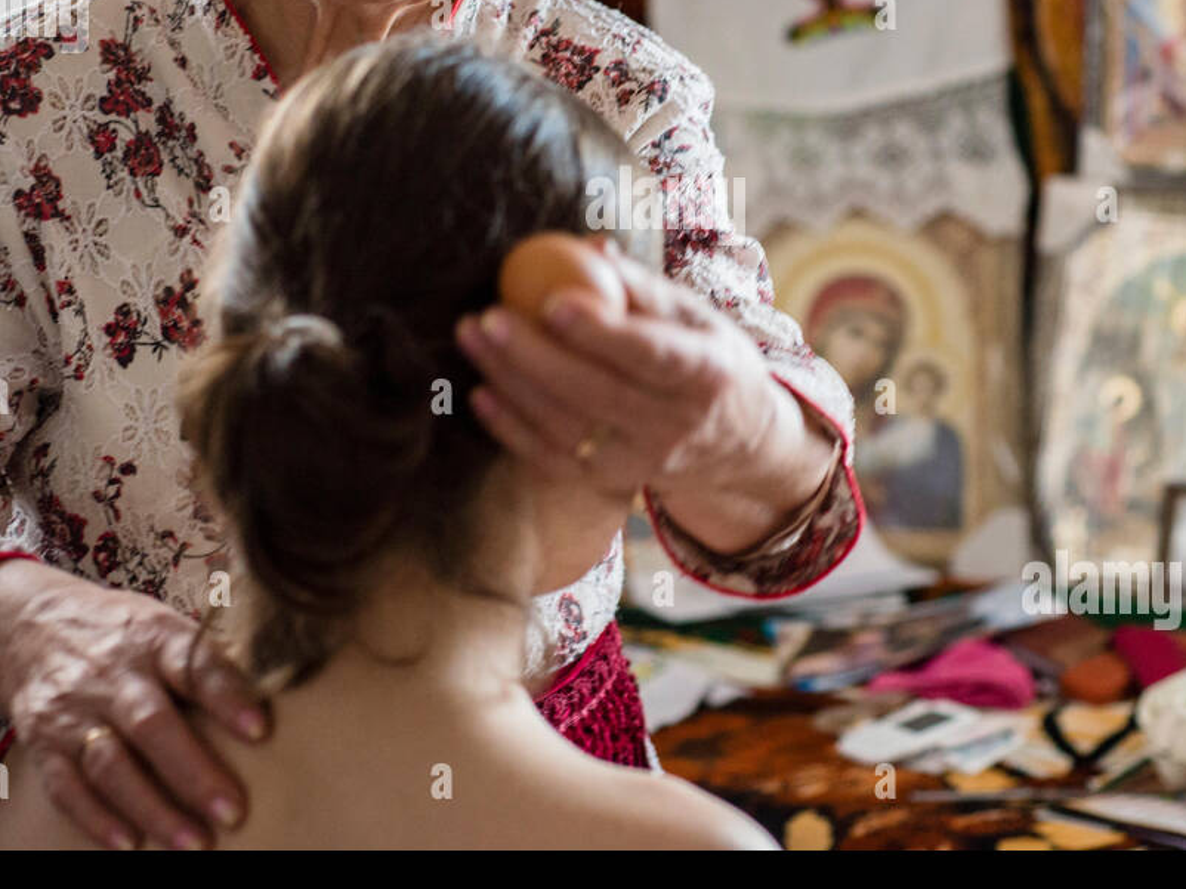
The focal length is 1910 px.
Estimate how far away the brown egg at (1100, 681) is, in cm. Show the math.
Edges: (1058, 680), (1133, 680)
Real size ≈ 9.9 cm
Size in pixels = 1133 − 1058 = 75 px
Distance = focal length × real size / size in pixels = 1910 × 9.9 / 75 = 252.1 cm
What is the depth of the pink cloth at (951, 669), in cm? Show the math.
Edges: (872, 679), (1032, 703)
Real size ≈ 22.0 cm
Size in pixels = √((1032 − 872)² + (703 − 679)²) = 162 px
Distance = focal length × real size / size in pixels = 1910 × 22.0 / 162 = 259.4 cm
